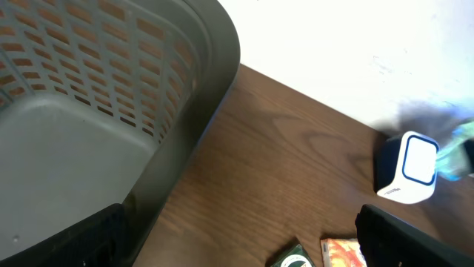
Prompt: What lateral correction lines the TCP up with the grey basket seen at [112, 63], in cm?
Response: 13.7 cm to the left

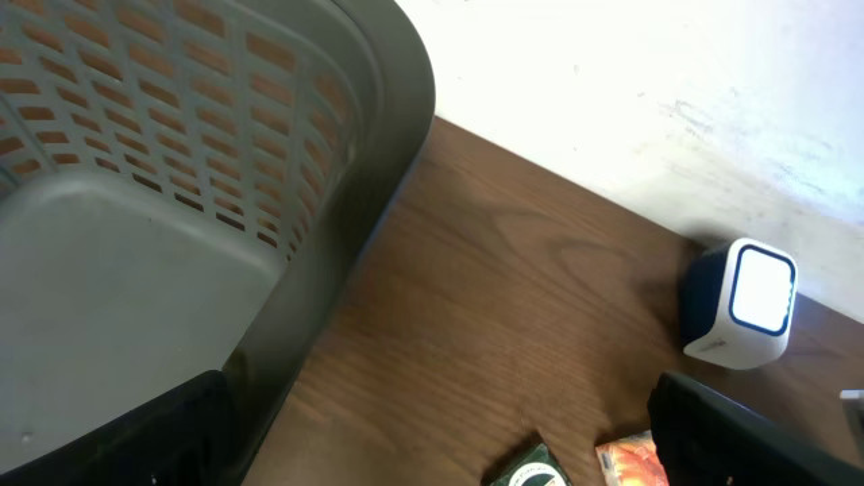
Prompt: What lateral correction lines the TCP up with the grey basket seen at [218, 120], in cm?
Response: 12.7 cm to the left

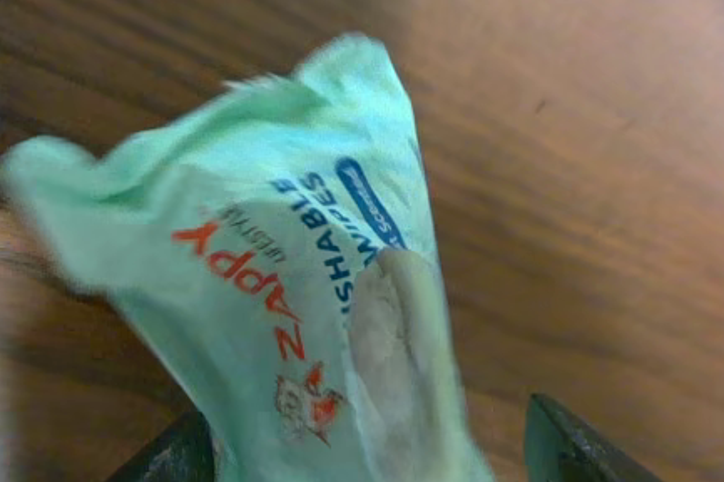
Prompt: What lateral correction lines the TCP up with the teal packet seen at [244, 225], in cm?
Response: 1.7 cm to the left

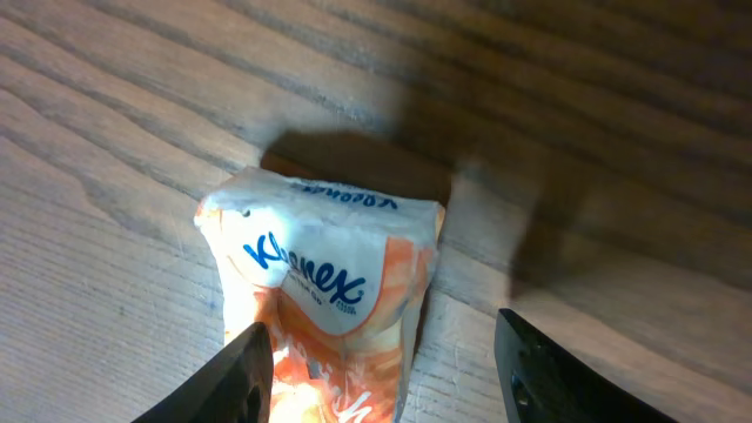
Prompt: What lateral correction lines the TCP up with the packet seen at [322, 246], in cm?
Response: 1.1 cm to the left

